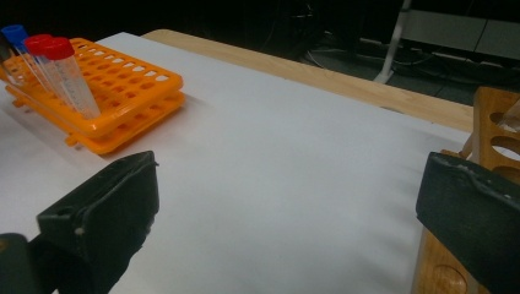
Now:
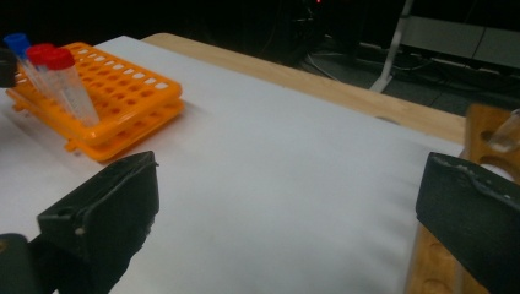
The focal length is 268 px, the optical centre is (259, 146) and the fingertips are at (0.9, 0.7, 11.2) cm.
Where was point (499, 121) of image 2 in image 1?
[509, 103]
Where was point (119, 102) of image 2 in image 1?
[120, 95]
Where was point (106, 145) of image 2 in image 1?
[107, 137]
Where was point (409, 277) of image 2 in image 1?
[418, 265]
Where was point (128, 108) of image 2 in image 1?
[128, 100]
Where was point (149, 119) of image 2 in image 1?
[149, 112]
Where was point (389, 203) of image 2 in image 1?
[394, 194]
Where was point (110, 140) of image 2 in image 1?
[112, 132]
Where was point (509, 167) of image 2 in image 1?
out of view
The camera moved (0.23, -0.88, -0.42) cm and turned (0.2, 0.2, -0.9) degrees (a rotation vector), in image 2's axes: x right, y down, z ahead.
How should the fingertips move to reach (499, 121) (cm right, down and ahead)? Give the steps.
Same point in image 1: (509, 103)
Lens distortion: small
Corrected for the turn = (509, 103) rotated by (-0.2, -0.2, 0.9) degrees = (508, 108)
Disparity in y = 108 − 121 = -13 px
Pixels from centre = 108 − 146 = -38 px
Depth = (focal length × move down − pixels from centre × move ahead) ÷ disparity = (268 × (-0.88) − (-38) × (-0.42)) ÷ (-13) = (-235.84 − 15.96) ÷ (-13) = -251.8 ÷ (-13) = 19.4 cm
Right of the camera ≈ 17.6 cm
Down from the camera ≈ -1.8 cm
Offset = (right, down, depth) − fingertips = (17.6, -1.8, 19.4) − (0.9, 0.7, 11.2) = (16.7, -2.5, 8.2) cm
Between the fingers? no
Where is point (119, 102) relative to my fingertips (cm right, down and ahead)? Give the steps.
Same point in image 1: (120, 95)
Lens distortion: small
Corrected for the turn = (120, 95) rotated by (-0.2, -0.2, 0.9) degrees = (120, 94)
Disparity in y = 94 − 102 = -8 px, too small to triangulate
Depth ≈ 29.2 cm
Right of the camera ≈ -15.4 cm
Down from the camera ≈ -4.9 cm
Offset = (right, down, depth) − fingertips = (-15.4, -4.9, 29.2) − (0.9, 0.7, 11.2) = (-16.3, -5.6, 18.0) cm
Between the fingers? no
